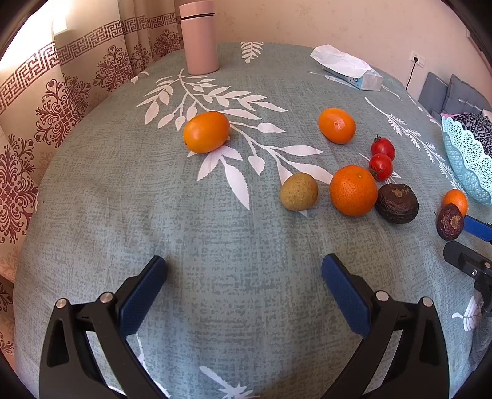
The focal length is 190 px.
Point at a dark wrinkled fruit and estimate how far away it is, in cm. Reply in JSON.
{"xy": [397, 203], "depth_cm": 11.4}
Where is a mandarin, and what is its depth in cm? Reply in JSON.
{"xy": [353, 189], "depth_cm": 11.6}
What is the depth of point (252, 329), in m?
0.09
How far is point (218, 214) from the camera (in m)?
0.13
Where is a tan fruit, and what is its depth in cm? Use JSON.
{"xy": [299, 191], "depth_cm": 12.1}
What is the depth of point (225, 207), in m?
0.14
